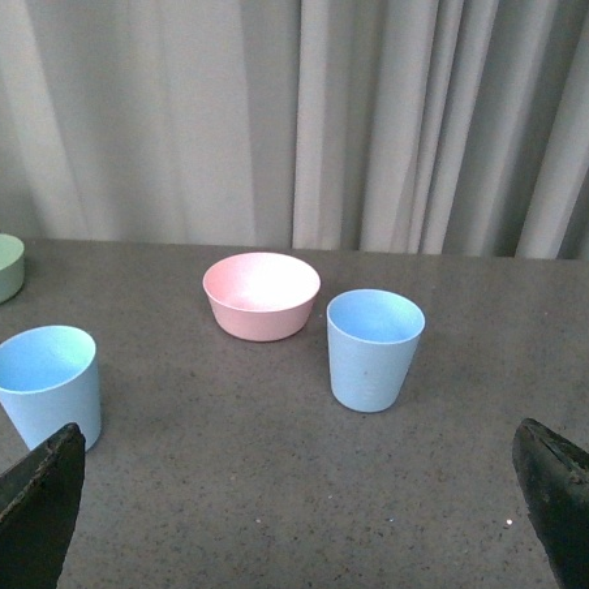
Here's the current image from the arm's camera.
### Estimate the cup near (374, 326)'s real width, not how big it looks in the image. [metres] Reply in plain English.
Approximately 0.067 m.

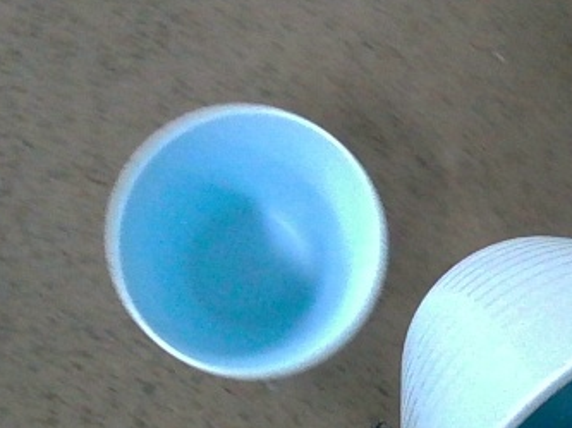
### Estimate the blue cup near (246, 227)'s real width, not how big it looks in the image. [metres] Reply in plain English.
Approximately 0.080 m.

